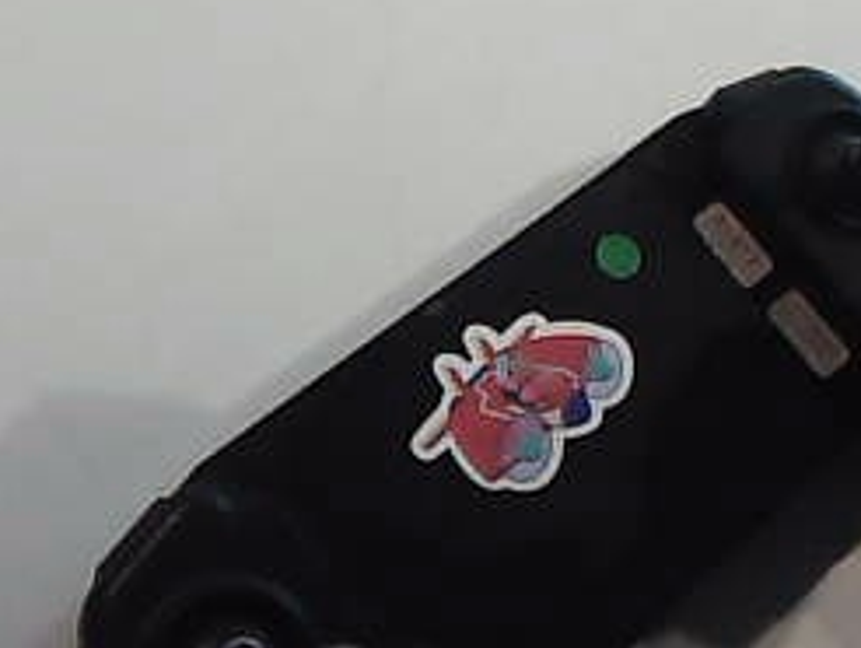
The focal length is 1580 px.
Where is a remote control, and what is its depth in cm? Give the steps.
Pixel: (502, 492)
Edge pixels: (450, 284), (645, 632)
Size in the image = sqrt((645 - 450)^2 + (632 - 284)^2) = 399 px
Physical size: about 8.1 cm
Depth = focal length * physical size / size in the image = 1580 * 8.1 / 399 = 32.1 cm
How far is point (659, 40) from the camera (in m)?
0.41
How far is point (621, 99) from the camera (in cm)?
40.3
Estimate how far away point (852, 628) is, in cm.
36.4
